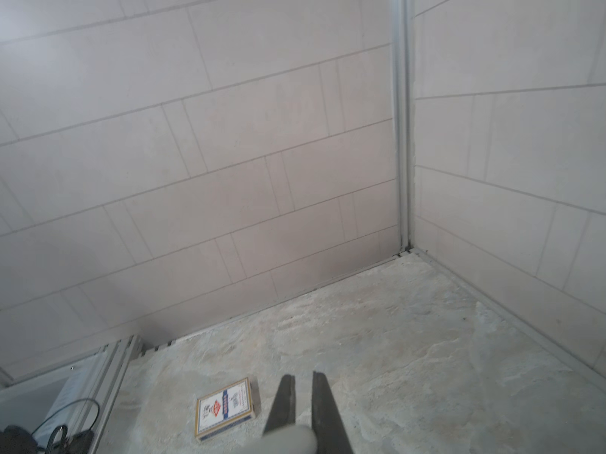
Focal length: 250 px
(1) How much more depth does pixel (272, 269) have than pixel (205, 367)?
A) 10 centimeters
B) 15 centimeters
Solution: B
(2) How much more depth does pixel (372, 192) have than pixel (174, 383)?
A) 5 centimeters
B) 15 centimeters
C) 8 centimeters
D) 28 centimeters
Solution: B
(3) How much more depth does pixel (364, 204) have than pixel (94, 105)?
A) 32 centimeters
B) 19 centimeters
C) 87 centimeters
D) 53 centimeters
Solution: B
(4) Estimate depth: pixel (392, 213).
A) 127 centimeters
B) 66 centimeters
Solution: B
